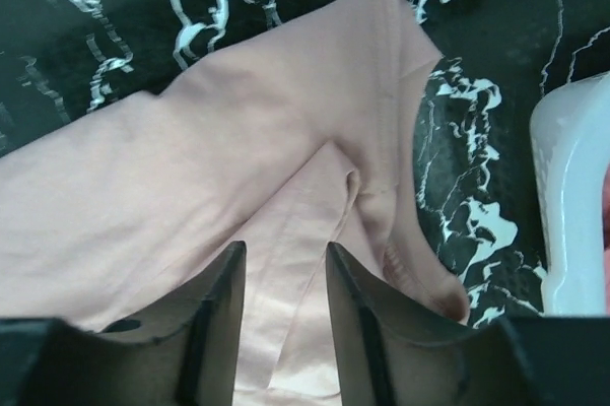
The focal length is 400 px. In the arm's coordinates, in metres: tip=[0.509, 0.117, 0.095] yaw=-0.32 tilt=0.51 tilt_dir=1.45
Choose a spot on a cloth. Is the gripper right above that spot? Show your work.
Cloth: pixel (275, 146)
Going straight down, the gripper lands at: (300, 187)
Gap right in the picture: about -0.013 m
Gap up in the picture: about 0.022 m
Picture right, in the arm's axes = (cos(yaw), sin(yaw)) = (cos(-0.32), sin(-0.32)) = (0.949, -0.315)
Picture up, in the arm's axes = (-sin(yaw), cos(yaw)) = (0.315, 0.949)
Move = gap right * picture right + gap up * picture up = -0.013 * (0.949, -0.315) + 0.022 * (0.315, 0.949) = (-0.005, 0.025) m
New position = tip + move = (0.509, 0.117) + (-0.005, 0.025) = (0.504, 0.142) m
Distance to move = sqrt((-0.005)^2 + 0.025^2) = 0.025 m
Lined up (within 0.02 m)? 0.025 >= 0.02, so no
